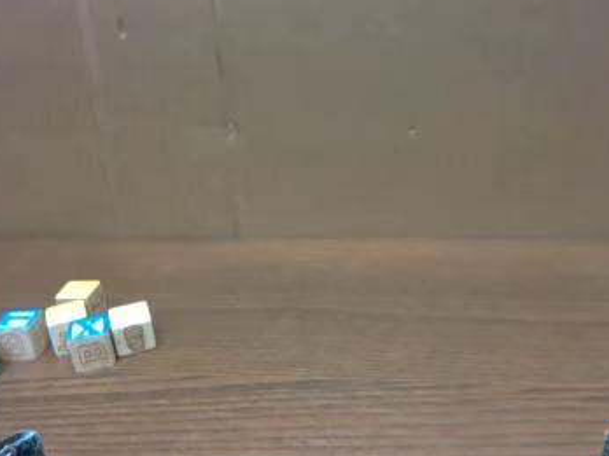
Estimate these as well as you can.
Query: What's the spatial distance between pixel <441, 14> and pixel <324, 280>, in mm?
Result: 274 millimeters
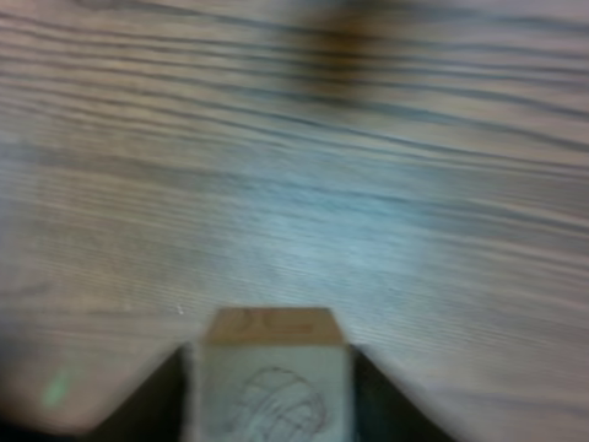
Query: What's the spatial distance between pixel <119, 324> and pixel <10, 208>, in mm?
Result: 89 millimeters
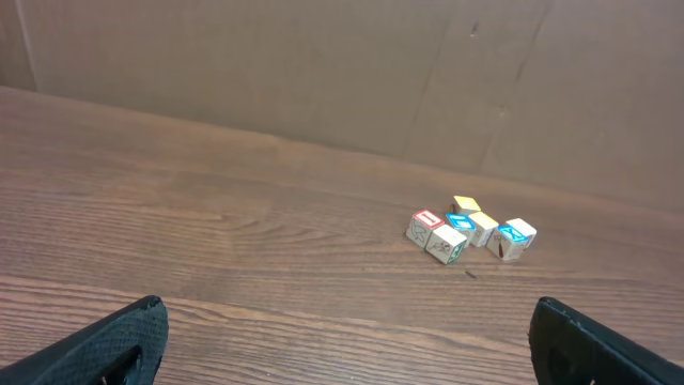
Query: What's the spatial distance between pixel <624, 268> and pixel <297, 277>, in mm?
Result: 448 millimeters
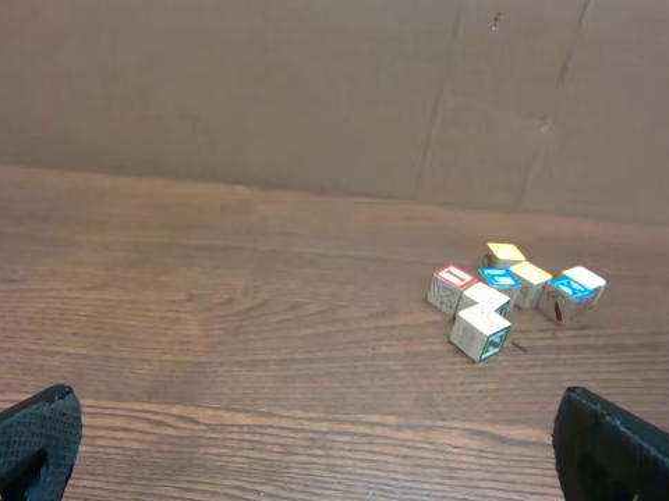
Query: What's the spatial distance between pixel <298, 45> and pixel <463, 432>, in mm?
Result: 455 millimeters
